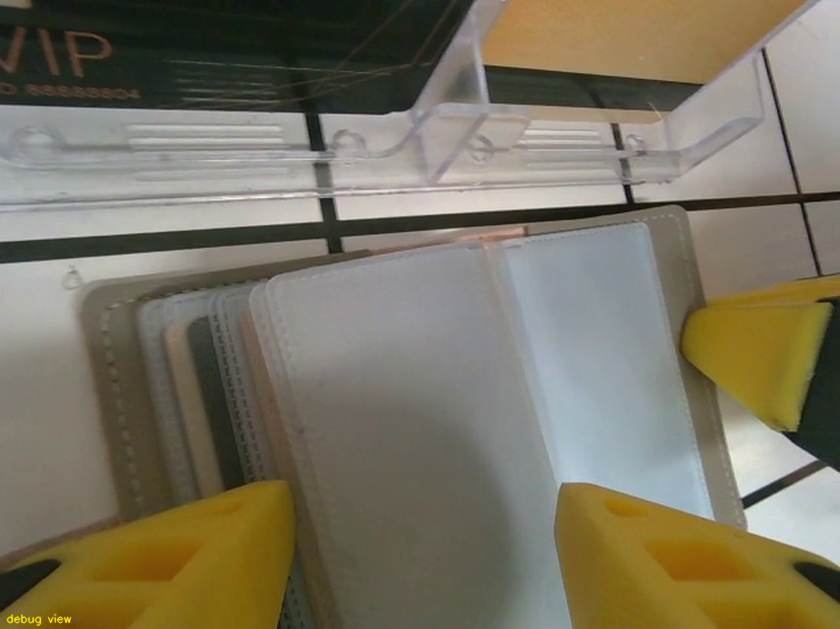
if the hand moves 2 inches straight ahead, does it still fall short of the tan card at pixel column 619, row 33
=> Yes
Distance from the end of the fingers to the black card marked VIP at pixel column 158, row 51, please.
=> Around 3.7 inches
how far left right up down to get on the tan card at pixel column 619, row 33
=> Right 1.8 inches, up 3.1 inches
